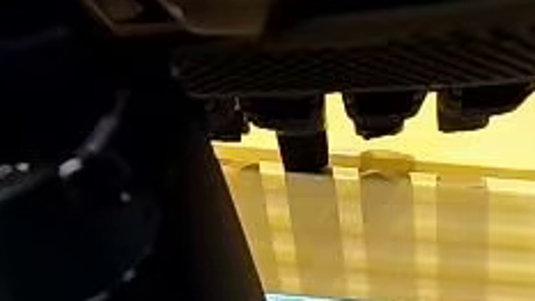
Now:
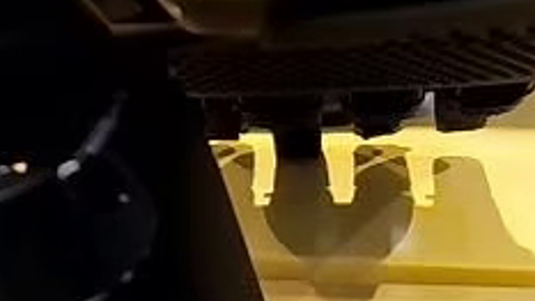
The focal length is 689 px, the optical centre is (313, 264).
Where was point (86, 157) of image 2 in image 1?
on the gripper
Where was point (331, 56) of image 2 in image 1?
on the gripper
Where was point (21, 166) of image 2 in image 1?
on the gripper
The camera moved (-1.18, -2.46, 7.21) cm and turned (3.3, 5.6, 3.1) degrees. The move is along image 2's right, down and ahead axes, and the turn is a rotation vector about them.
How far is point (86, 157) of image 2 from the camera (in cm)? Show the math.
Match in image 1: it moves with the camera, so can't triangulate
Estimated depth ≈ 5.9 cm
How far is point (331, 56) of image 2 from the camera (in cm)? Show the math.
Match in image 1: it moves with the camera, so can't triangulate
Estimated depth ≈ 6.8 cm
